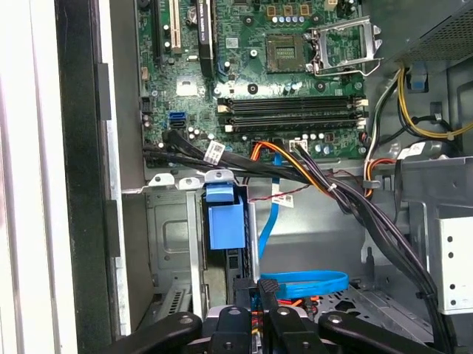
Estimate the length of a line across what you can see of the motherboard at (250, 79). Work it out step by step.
Real span ~ 24.2 cm
Opposite edges: (140, 79), (363, 79)
Span in the image = 363 - 140 = 223 px
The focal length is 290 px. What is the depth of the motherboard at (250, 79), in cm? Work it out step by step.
Depth = focal length * real span / span in the image = 290 * 24.2 / 223 = 31.5 cm
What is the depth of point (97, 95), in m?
0.158
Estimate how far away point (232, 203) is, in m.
0.179
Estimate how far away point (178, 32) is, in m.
0.299
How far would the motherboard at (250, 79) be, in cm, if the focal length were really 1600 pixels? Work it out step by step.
Depth = focal length * real span / span in the image = 1600 * 24.2 / 223 = 173.6 cm
